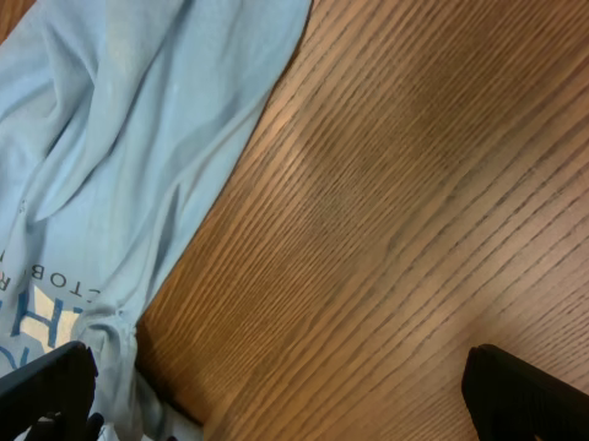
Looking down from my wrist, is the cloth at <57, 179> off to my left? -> Yes
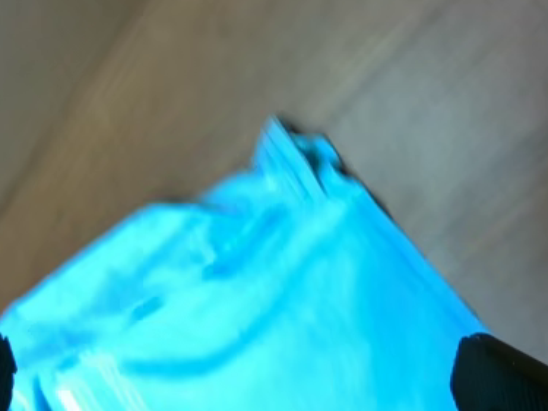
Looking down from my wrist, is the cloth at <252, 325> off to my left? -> No
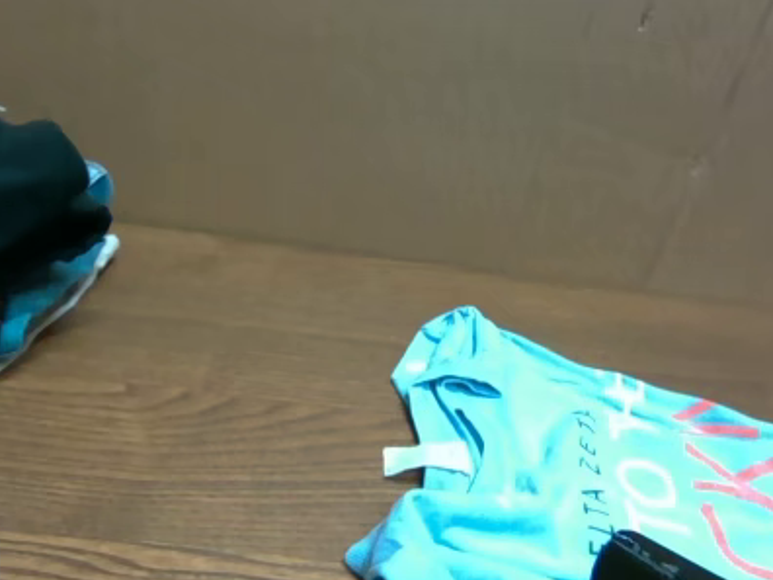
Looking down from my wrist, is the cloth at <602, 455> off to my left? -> No
